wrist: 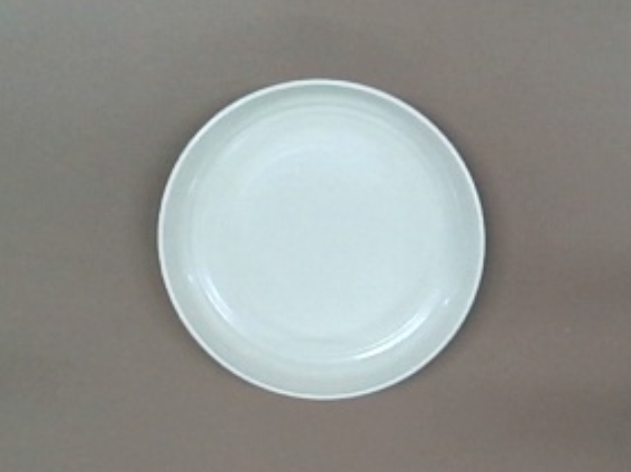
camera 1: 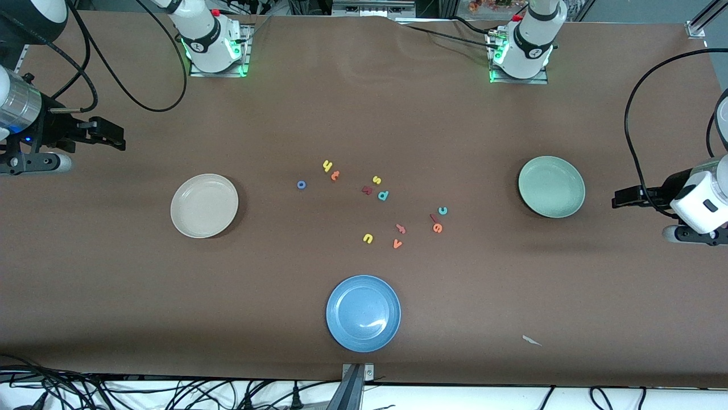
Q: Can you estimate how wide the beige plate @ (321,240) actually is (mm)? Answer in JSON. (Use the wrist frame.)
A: {"answer_mm": 201}
